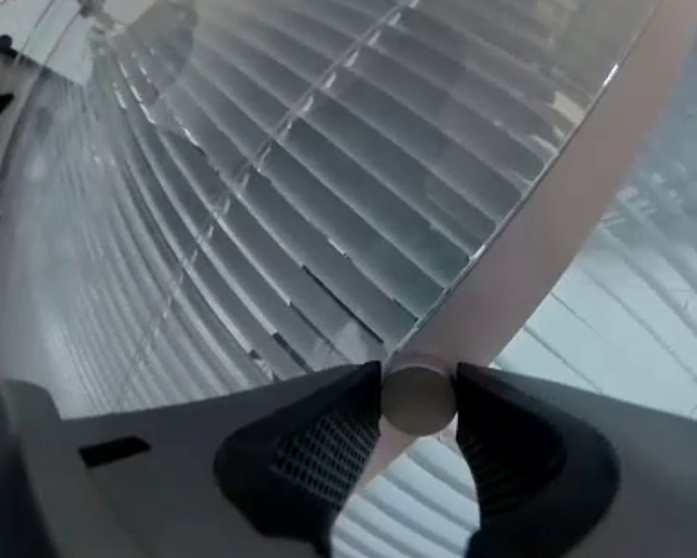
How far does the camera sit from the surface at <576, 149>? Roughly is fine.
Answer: Looks like 8 cm.
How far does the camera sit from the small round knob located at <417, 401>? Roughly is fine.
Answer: Looks like 10 cm.
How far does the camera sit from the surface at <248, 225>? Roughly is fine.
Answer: Looks like 19 cm.
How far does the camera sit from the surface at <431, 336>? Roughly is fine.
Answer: Looks like 11 cm.
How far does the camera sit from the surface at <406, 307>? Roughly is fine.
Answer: Looks like 15 cm.
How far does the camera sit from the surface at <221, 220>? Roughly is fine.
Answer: Looks like 20 cm.
